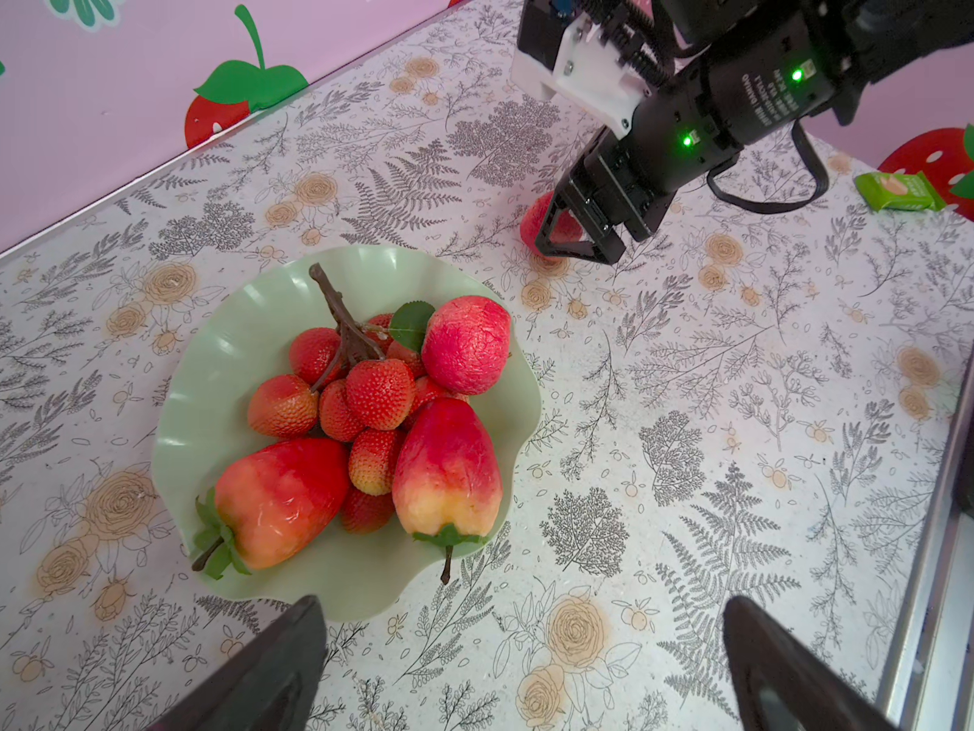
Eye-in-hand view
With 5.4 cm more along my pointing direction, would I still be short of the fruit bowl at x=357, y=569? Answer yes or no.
yes
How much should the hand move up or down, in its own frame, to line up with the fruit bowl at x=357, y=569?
down: 10.6 cm
